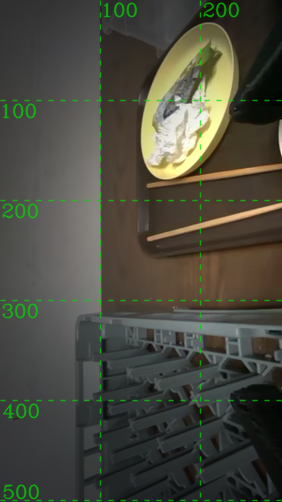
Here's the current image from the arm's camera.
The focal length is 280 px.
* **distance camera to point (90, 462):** 48.2 cm
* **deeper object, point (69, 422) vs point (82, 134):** point (82, 134)
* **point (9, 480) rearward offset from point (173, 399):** 11.2 cm
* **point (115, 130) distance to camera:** 58.6 cm
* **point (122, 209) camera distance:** 54.1 cm
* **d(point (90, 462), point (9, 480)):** 14.3 cm
